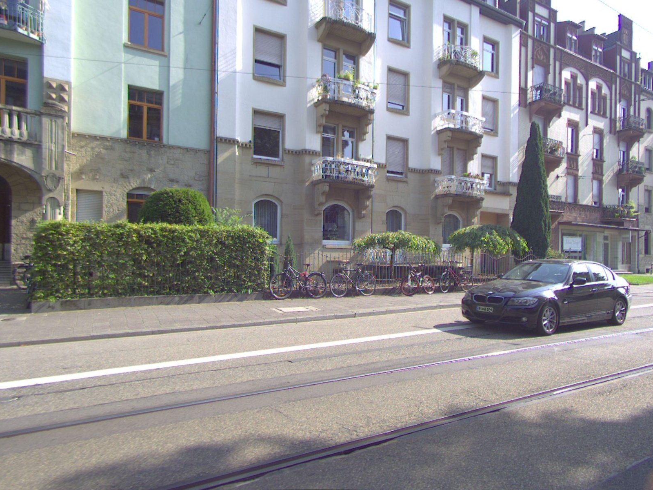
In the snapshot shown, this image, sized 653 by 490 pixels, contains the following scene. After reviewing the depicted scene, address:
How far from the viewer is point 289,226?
60.6ft

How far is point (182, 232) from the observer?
10.2m

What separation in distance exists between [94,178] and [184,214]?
5632mm

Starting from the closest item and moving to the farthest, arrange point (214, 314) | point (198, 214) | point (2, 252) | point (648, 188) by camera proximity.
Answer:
point (214, 314)
point (198, 214)
point (2, 252)
point (648, 188)

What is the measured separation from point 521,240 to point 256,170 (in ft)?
39.7

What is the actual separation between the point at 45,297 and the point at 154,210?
134 inches

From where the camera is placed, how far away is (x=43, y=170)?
11927mm

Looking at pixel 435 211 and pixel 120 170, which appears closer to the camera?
pixel 120 170

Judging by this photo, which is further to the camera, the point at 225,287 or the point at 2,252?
the point at 2,252

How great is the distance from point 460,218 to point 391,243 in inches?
321

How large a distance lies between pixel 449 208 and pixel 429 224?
198cm

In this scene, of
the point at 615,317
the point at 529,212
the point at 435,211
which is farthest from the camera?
the point at 435,211

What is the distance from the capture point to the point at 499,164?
26.0 meters

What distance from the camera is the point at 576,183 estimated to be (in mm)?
30497

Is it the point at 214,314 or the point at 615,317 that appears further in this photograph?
the point at 615,317

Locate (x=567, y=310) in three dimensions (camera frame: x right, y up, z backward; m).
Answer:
(4.83, -1.26, -8.15)

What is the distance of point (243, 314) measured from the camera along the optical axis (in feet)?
28.9

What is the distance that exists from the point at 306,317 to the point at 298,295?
108 inches

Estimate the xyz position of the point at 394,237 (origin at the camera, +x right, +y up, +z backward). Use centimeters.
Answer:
(268, 29, -1604)

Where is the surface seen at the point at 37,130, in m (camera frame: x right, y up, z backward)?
(-8.66, 3.30, -11.87)

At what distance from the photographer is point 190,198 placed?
11356 millimetres

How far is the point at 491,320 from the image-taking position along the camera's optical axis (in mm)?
8784

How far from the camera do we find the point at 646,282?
22493 mm
